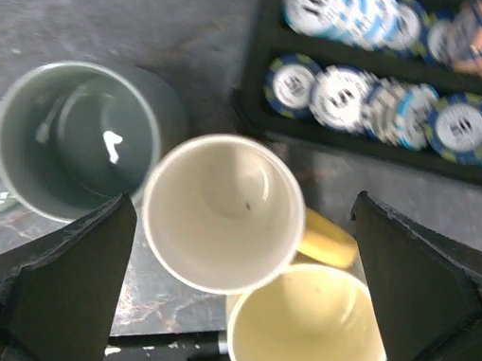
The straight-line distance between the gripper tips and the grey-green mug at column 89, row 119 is 19.2 centimeters.
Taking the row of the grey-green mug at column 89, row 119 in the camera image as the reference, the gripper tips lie below it.
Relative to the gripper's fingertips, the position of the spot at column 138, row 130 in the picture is higher.
